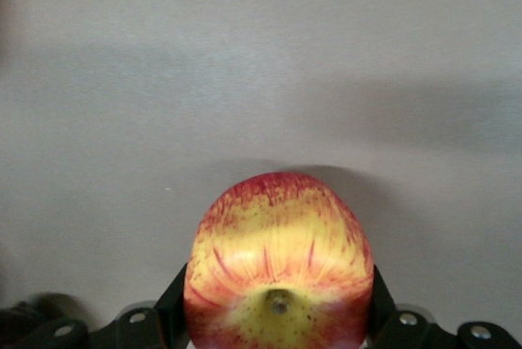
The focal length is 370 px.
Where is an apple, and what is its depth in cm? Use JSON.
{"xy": [278, 277], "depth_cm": 11.5}
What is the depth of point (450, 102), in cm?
16.5
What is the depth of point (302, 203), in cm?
13.1
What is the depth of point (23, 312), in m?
0.20
